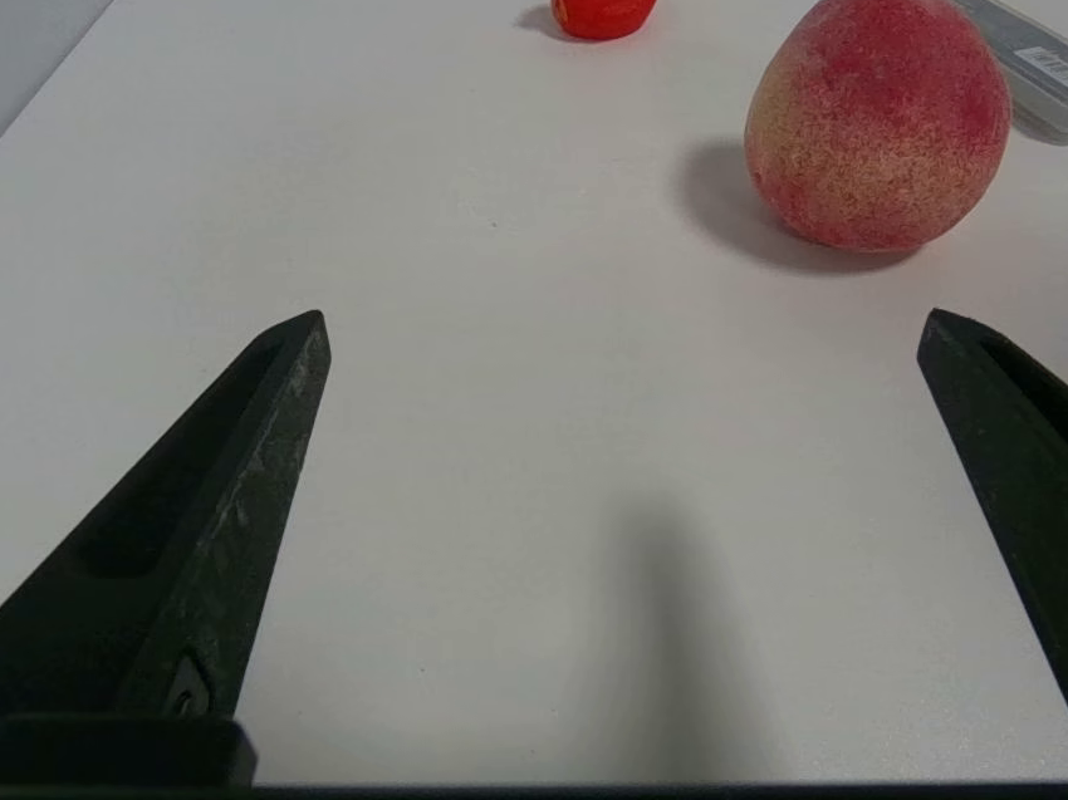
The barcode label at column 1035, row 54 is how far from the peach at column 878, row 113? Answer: 0.142 metres or so.
